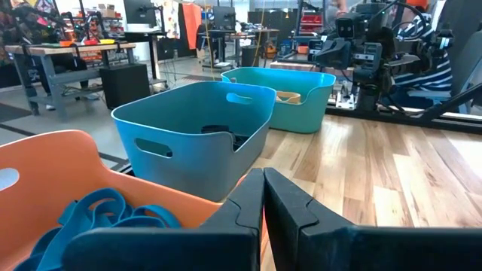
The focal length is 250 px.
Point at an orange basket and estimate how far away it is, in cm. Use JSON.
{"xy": [59, 177], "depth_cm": 27.5}
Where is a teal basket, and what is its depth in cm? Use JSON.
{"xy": [184, 159], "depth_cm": 29.3}
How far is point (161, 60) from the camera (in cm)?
549.8
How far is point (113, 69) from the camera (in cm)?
312.3
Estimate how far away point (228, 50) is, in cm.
605.5
